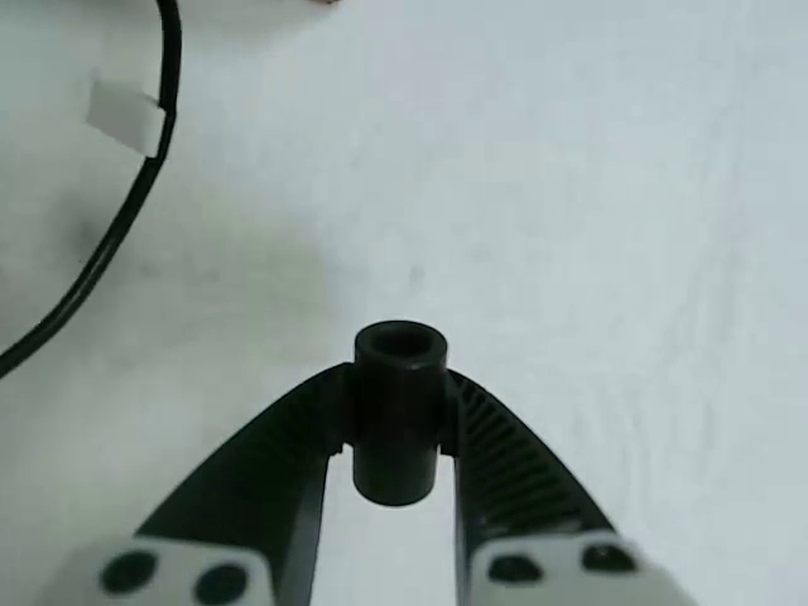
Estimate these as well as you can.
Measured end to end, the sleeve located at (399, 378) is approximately 4.2 cm.
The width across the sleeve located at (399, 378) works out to 2.1 cm.
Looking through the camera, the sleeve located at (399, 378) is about 11.5 cm away.
